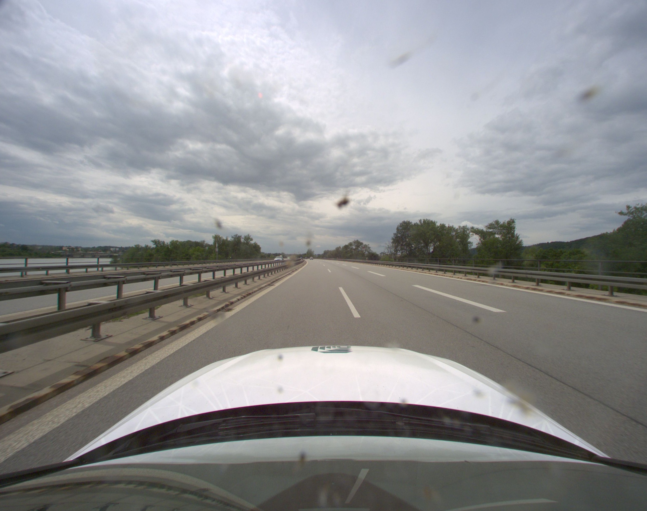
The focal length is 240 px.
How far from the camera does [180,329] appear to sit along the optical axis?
5.10 m

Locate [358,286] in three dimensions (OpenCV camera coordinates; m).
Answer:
(1.50, 1.60, 12.03)

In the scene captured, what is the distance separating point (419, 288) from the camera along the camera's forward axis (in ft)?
35.8

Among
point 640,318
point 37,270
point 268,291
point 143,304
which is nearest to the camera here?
point 143,304

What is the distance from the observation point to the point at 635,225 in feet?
250

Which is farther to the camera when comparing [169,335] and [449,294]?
[449,294]

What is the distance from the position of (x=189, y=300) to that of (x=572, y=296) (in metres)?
12.2

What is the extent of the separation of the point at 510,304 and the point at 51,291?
11235 millimetres

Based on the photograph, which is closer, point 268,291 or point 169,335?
point 169,335

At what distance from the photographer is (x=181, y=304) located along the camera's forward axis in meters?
6.97

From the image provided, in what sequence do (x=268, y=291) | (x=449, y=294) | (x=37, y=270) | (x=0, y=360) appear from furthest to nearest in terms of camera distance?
(x=37, y=270), (x=268, y=291), (x=449, y=294), (x=0, y=360)

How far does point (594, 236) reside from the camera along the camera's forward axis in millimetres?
68783

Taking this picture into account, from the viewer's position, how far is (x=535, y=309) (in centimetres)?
639

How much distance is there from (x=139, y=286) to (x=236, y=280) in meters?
4.13

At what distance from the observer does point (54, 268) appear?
53.8 feet

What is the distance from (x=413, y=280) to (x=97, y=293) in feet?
47.5

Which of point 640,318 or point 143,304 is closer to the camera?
point 143,304

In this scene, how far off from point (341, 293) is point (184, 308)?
5557 millimetres

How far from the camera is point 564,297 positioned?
8.03m

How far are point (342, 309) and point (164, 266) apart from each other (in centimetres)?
2901

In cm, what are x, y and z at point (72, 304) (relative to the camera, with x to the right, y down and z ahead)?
(-602, 116, 570)

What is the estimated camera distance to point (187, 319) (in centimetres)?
567

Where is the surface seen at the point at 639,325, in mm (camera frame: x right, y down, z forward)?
(6262, 1413, 4870)
